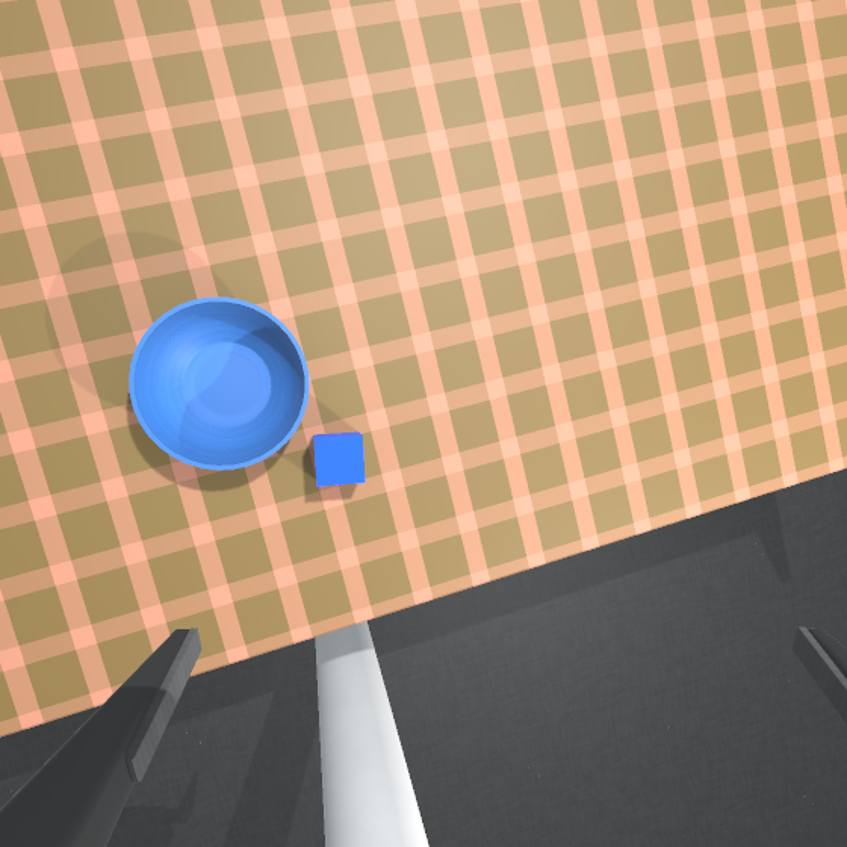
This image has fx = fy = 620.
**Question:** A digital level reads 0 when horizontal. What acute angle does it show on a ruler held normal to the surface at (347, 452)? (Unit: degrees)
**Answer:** Roughly 90°

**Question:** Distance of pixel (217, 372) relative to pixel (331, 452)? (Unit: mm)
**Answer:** Roughly 99 millimeters

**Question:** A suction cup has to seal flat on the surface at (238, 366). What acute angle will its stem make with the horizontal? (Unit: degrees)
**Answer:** Roughly 90°

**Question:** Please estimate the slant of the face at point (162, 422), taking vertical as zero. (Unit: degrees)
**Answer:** Roughly 27°

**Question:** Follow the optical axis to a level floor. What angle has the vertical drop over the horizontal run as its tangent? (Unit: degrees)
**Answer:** Roughly 79°

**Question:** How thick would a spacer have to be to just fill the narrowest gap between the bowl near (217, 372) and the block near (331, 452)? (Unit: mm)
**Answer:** Roughly 14 millimeters

